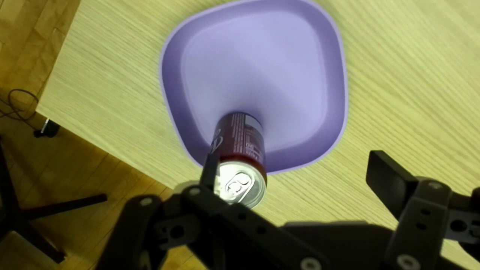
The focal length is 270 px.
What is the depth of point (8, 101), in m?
1.112
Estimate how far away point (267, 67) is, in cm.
29.4
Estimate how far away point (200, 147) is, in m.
0.326
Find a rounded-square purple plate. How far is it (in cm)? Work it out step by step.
Pixel: (258, 56)
Edges: (161, 87), (347, 87)
Size in pixels = 347 - 161 = 186 px
Physical size ≈ 18.6 cm
Distance from the camera = focal length × physical size / size in pixels = 270 × 18.6 / 186 = 27.0 cm
